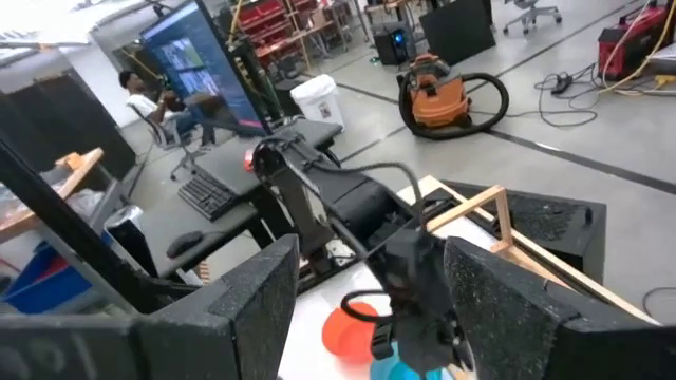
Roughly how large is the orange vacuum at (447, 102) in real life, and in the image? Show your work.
Real size ≈ 103.4 cm
Edge pixels: (400, 86), (498, 120)
Size in pixels = √((498 − 400)² + (120 − 86)²) = 104 px
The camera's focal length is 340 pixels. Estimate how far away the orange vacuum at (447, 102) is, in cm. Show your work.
Distance = focal length × real size ÷ size in pixels = 340 × 103.4 ÷ 104 = 338.0 cm
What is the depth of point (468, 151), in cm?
289.8
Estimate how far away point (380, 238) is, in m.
0.382
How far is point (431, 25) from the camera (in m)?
4.796
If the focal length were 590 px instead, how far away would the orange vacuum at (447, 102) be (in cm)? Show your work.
Distance = focal length × real size ÷ size in pixels = 590 × 103.4 ÷ 104 = 586.6 cm
